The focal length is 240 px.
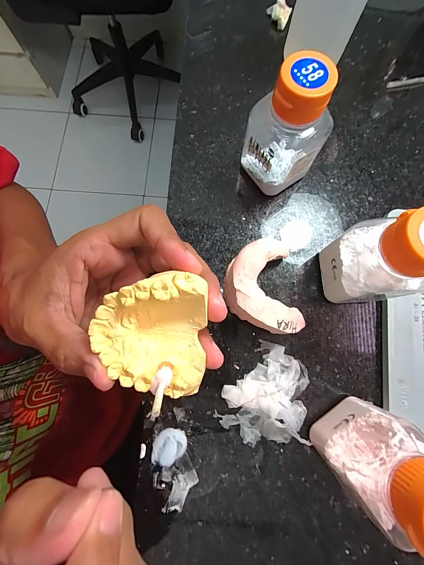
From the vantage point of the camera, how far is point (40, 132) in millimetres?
1254

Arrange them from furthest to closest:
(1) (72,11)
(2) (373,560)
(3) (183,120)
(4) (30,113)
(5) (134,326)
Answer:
(4) (30,113)
(1) (72,11)
(3) (183,120)
(2) (373,560)
(5) (134,326)

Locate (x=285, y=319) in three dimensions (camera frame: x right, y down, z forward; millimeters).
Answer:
(44, 22, 143)

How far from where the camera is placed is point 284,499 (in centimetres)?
14.3

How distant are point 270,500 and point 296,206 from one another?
0.644 ft

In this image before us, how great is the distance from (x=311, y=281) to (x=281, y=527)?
0.496 ft

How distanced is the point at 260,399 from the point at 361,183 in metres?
0.18

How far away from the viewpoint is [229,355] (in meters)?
0.16

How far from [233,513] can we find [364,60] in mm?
364

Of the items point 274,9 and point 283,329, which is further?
point 274,9

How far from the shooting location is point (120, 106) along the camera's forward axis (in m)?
1.14

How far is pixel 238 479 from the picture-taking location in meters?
0.14

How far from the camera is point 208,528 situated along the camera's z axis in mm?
139

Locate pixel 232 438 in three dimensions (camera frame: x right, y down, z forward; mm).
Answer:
(13, 98, 149)

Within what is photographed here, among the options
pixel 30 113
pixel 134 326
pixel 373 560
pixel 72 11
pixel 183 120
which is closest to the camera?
pixel 134 326

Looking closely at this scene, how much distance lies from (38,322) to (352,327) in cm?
19.2

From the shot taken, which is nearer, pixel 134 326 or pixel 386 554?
pixel 134 326

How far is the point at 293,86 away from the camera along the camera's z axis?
0.12 meters

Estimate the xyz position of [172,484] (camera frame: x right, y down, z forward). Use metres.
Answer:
(-0.024, 0.123, 0.144)

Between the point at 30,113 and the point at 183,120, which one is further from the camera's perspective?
the point at 30,113

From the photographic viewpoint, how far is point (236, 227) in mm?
177

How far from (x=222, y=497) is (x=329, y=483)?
0.07 metres

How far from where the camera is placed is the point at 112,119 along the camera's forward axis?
3.746 feet
